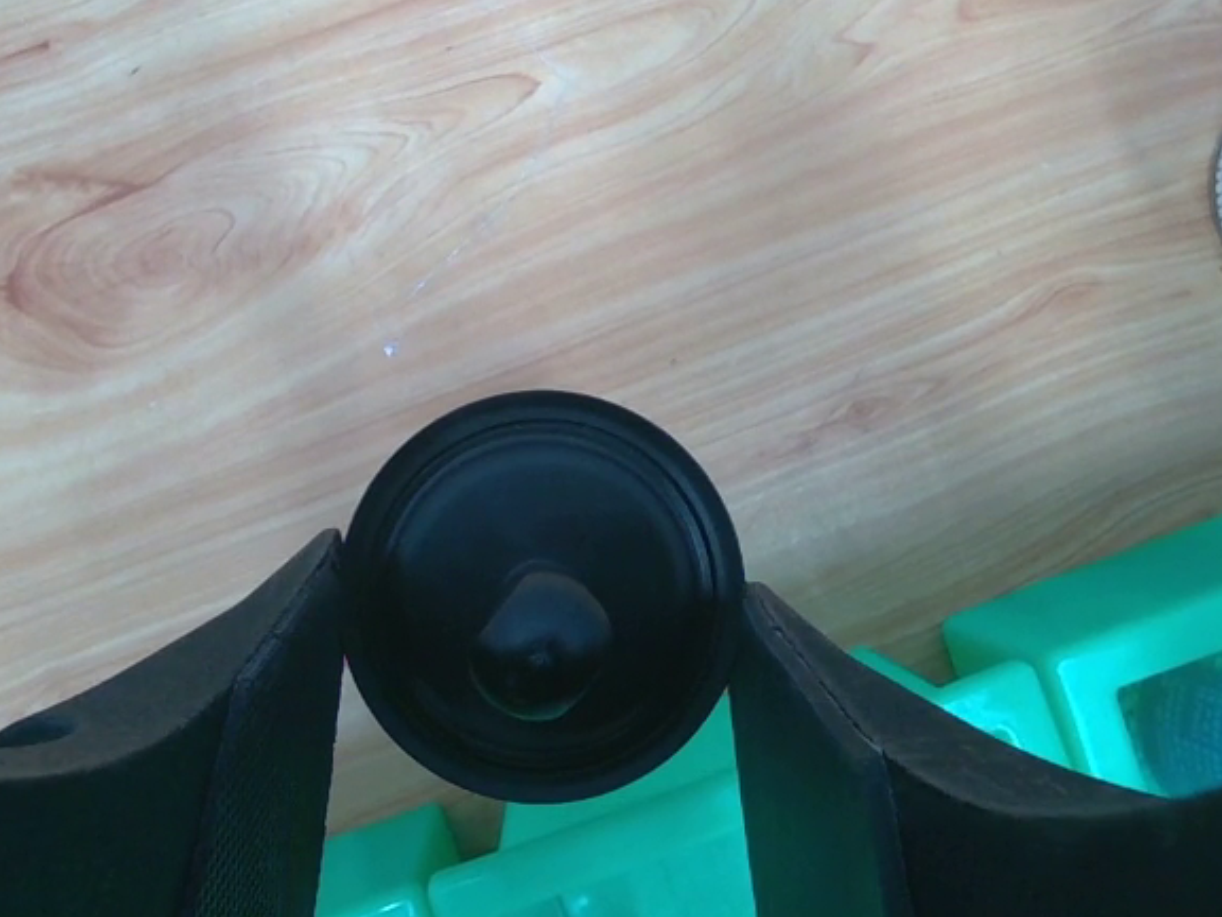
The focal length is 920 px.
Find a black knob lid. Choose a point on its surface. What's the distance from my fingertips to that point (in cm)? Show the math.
Where the fingertips would meet: at (565, 590), depth ≈ 14.9 cm
Black knob lid: at (544, 552), depth ≈ 13.2 cm
Forward = object depth - fingertip depth = 13.2 - 14.9 = -1.7 cm
Right of the fingertips ≈ -0.3 cm
Down from the fingertips ≈ -0.7 cm
Straight-line distance = sqrt(forward^2 + right^2 + down^2) = sqrt((-1.7)^2 + (-0.3)^2 + (-0.7)^2) = 1.9 cm
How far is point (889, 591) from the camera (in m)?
0.246
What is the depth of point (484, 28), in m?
0.242
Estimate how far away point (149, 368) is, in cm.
24.2
